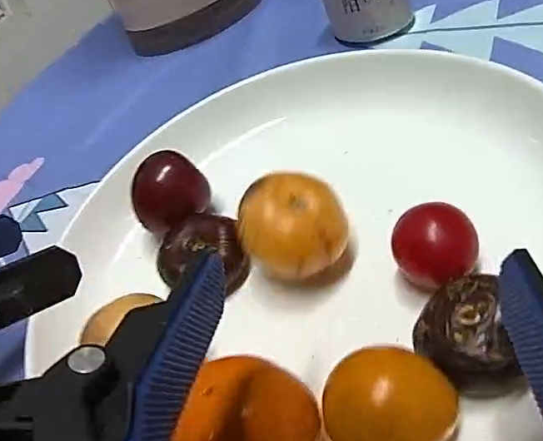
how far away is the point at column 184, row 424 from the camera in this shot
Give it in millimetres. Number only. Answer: 144
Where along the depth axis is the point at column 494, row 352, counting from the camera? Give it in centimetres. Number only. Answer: 13.8
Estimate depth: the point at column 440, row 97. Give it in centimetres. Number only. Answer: 23.8
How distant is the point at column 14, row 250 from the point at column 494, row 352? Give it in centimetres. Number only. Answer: 20.9
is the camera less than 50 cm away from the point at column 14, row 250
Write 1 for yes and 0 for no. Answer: 1
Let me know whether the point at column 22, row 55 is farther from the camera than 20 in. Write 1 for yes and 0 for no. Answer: 1
